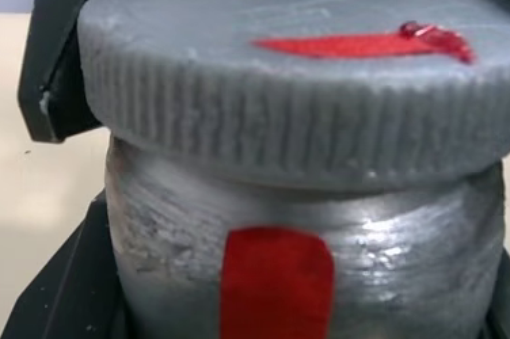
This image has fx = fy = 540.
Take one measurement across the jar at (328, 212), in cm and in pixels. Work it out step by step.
True size ≈ 4.6 cm
Opposite edges: (109, 212), (502, 212)
Size in the image = 502 − 109 = 393 px
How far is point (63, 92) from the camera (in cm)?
6.5
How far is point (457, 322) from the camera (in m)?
0.058
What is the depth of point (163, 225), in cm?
5.7
